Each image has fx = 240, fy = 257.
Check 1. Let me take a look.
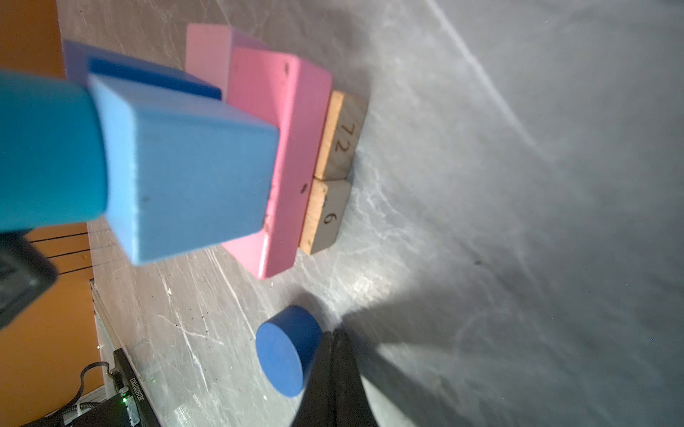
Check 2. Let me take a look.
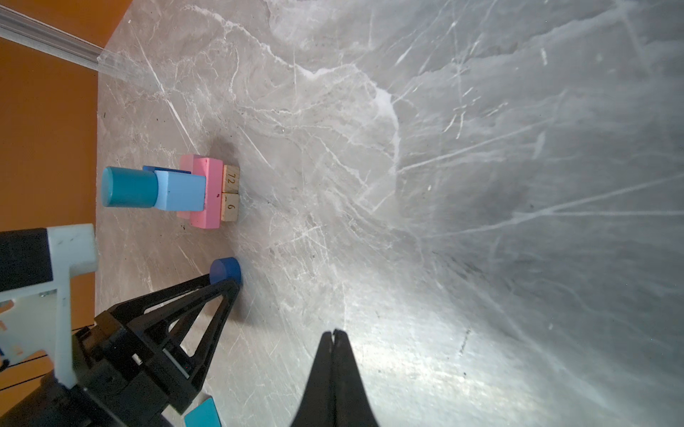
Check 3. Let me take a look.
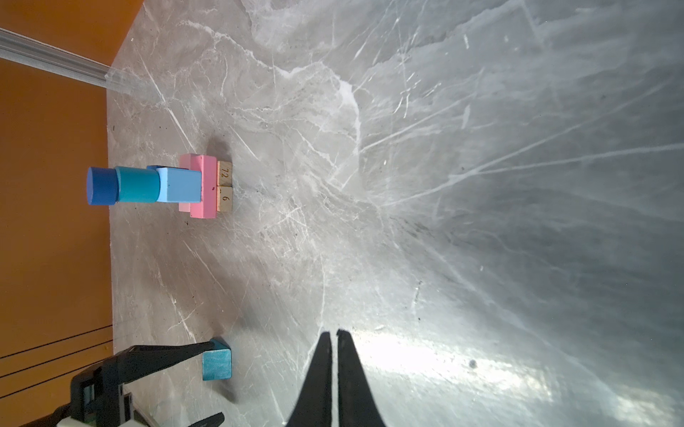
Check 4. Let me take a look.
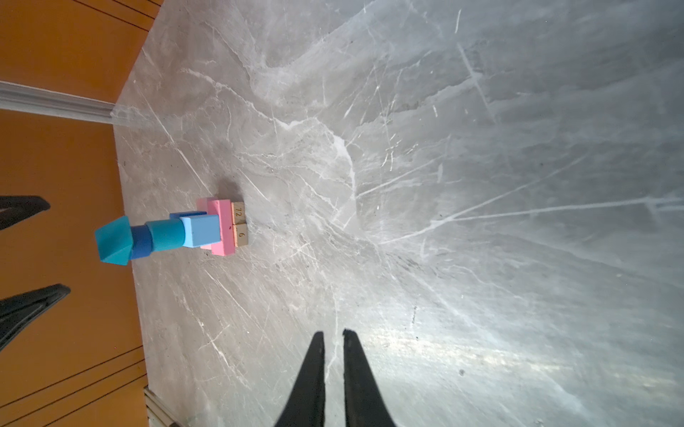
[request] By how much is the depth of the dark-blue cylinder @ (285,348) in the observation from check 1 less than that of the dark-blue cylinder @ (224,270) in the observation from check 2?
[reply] 128 mm
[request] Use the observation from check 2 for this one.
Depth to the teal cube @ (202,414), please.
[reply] 248 mm
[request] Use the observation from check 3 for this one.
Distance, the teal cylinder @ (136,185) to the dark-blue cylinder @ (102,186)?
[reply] 22 mm
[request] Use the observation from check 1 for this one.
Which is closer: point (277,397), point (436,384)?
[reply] point (436,384)
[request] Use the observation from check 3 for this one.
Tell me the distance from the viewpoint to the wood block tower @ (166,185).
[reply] 218 mm
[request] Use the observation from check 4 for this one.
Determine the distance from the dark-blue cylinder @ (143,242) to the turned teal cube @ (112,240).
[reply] 22 mm
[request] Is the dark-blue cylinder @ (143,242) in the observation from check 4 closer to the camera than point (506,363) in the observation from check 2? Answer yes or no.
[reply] no
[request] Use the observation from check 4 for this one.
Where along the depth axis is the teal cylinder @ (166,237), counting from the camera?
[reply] 244 mm
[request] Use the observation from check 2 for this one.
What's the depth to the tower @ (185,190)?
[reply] 202 mm
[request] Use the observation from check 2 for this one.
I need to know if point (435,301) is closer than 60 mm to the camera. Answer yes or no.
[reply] no
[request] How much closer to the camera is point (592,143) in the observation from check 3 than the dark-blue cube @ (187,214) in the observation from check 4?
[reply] 175 mm
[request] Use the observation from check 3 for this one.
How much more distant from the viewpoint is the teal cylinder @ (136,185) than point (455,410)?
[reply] 82 mm
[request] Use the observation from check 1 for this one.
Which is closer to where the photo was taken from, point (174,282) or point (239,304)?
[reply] point (239,304)
